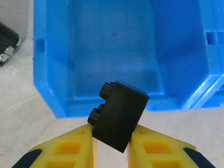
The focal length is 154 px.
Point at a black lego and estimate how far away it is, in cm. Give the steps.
Position in the image: (120, 115)
Edge pixels: (99, 106), (137, 124)
Span in the image = sqrt((137 - 99)^2 + (124 - 106)^2) = 42 px
Real span ≈ 2.3 cm
Depth = focal length * real span / span in the image = 154 * 2.3 / 42 = 8.4 cm
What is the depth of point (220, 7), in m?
0.131
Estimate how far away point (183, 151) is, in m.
0.060
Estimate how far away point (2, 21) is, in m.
0.234
